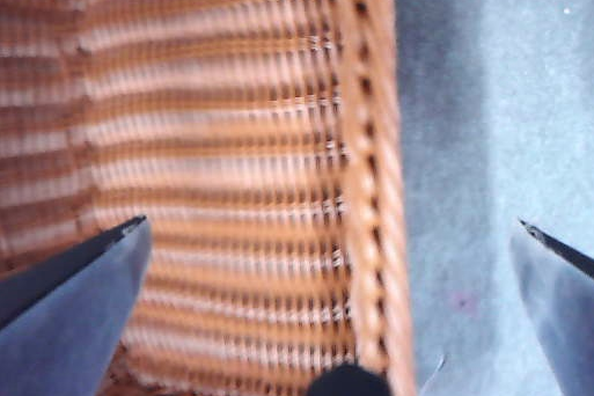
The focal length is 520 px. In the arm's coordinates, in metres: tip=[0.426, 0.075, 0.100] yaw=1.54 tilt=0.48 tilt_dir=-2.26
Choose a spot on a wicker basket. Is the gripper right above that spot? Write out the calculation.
Wicker basket: pixel (178, 15)
Going straight down, the gripper lands at: (367, 212)
Offset right in the picture ≈ -0.098 m
Offset up in the picture ≈ 0.066 m
Picture right, in the arm's axes = (cos(yaw), sin(yaw)) = (cos(1.54), sin(1.54)) = (0.031, 1.000)
Picture up, in the arm's axes = (-sin(yaw), cos(yaw)) = (-1.000, 0.031)
Move = offset right × picture right + offset up × picture up = -0.098 × (0.031, 1.000) + 0.066 × (-1.000, 0.031) = (-0.069, -0.096) m
New position = tip + move = (0.426, 0.075) + (-0.069, -0.096) = (0.357, -0.021) m
Distance to move = √((-0.069)² + (-0.096)²) = 0.118 m
Lined up (within 0.02 m)? 0.118 ≥ 0.02, so no
